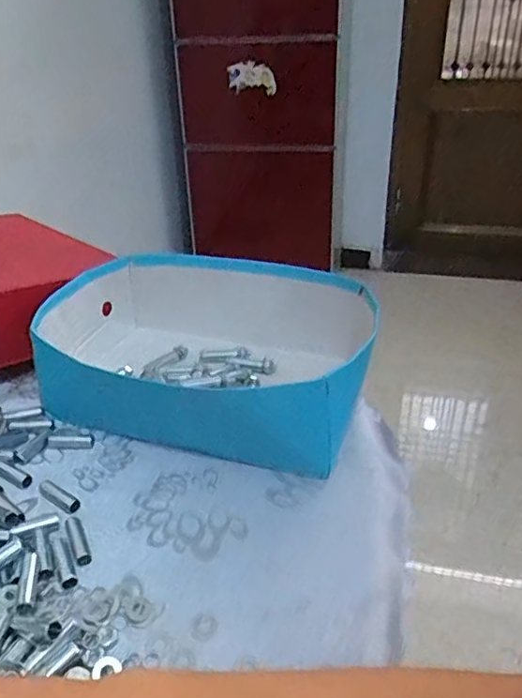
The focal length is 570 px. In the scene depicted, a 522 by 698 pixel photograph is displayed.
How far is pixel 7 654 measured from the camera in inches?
13.28

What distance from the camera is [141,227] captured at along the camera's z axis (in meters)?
2.068

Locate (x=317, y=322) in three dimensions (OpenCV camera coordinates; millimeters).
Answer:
(61, -29, 623)

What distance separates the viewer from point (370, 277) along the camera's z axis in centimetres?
256.1

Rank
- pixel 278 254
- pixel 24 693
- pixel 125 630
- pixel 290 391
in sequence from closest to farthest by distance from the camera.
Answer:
1. pixel 24 693
2. pixel 125 630
3. pixel 290 391
4. pixel 278 254

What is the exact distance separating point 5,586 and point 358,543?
246mm

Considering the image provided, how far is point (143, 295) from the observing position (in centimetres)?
67.0

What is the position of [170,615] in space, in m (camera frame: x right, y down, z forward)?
(-0.059, 0.173, 0.375)

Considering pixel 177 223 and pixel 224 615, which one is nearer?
pixel 224 615

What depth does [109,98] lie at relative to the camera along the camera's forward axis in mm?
1765

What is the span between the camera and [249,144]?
2038 mm

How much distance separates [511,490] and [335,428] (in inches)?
47.20

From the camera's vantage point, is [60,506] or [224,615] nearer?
[224,615]

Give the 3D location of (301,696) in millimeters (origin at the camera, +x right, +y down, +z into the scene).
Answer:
(19, 163, 273)

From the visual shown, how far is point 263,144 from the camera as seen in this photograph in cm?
205.9

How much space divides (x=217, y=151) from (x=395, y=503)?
1879 mm

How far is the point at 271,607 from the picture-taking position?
14.85 inches

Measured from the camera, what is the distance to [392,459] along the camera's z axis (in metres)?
0.506

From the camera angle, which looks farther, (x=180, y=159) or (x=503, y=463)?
(x=180, y=159)

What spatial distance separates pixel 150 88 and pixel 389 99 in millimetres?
1086

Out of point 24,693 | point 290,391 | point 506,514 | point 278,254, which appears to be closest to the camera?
point 24,693

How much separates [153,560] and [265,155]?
6.182 feet

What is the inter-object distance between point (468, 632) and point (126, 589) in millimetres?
1037
